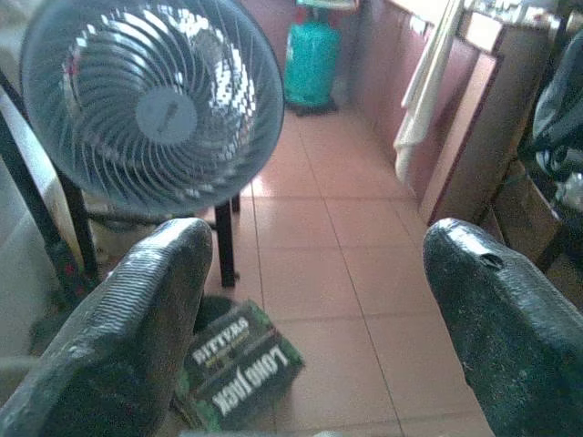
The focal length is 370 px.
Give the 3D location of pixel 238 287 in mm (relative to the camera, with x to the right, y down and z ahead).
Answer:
(-155, 191, 1013)

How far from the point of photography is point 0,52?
1.897ft

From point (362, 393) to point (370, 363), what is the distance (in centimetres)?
7.7

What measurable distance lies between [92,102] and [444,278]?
37.4 cm

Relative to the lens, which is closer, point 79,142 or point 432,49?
point 79,142

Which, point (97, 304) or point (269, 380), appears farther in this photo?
point (269, 380)

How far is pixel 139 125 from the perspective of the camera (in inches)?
14.26

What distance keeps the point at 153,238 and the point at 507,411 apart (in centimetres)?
7.6

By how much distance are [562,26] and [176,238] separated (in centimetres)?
115.9

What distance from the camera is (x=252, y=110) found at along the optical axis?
400 millimetres

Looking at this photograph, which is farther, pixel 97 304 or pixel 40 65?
pixel 40 65

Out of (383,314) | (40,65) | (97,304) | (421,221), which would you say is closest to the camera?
(97,304)

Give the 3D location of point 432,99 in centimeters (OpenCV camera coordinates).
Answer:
(45.0, -38.6, 121.0)

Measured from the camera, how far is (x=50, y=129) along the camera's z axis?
1.159 feet

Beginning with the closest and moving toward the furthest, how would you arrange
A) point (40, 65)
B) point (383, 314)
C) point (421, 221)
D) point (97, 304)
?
point (97, 304) → point (40, 65) → point (383, 314) → point (421, 221)

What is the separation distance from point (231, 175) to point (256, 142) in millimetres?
46

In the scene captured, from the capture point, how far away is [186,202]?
0.42 meters

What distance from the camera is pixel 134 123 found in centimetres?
36.4

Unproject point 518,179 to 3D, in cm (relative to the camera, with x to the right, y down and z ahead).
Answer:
(56.0, -9.4, 92.1)

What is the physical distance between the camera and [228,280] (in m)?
0.99

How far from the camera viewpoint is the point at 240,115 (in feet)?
1.30

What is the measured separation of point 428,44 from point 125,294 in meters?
1.32

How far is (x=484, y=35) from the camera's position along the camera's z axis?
3.326ft
